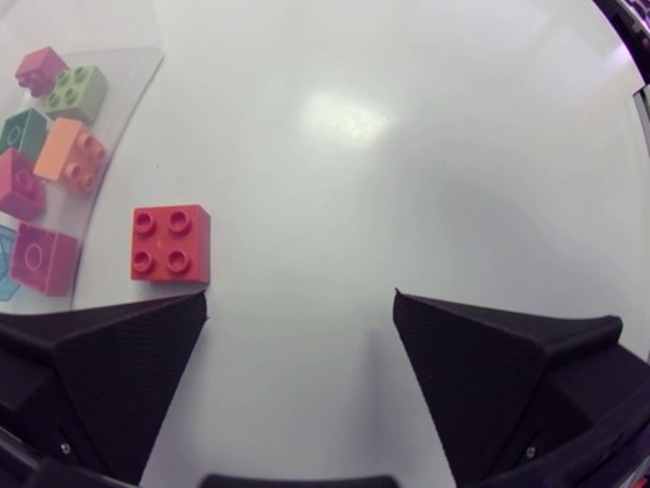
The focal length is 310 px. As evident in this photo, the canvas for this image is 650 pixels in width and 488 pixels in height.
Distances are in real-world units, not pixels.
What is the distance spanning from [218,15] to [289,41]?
0.059 meters

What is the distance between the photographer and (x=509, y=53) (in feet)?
0.592

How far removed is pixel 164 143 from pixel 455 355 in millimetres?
157

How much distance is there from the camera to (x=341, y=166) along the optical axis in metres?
0.146

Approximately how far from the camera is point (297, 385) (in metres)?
0.128

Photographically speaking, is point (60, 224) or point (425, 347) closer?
point (425, 347)

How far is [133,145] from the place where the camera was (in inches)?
5.36

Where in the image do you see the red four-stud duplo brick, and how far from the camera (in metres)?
(169,241), 0.113 metres

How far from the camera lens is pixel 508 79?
0.173 m

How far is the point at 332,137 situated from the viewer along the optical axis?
0.486 ft

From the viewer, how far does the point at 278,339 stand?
0.427 ft

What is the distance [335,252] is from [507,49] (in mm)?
220

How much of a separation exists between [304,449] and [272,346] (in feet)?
0.180

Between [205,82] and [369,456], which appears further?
[205,82]

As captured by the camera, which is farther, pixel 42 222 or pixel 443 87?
pixel 443 87

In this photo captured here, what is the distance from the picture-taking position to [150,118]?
140 millimetres

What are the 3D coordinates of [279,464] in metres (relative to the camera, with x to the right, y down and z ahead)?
(-0.019, 0.107, 0.120)

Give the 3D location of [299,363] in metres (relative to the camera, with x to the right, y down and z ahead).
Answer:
(-0.010, 0.054, 0.129)
